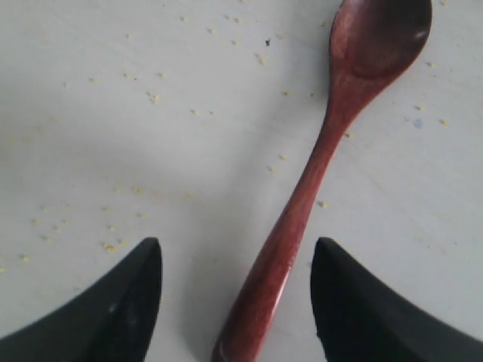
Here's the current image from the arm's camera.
| jaw alignment to the spoon seen at x=378, y=35 | right by 6.2 centimeters, up by 6.8 centimeters |
| measured depth of the spoon seen at x=378, y=35 | 16.5 centimeters |
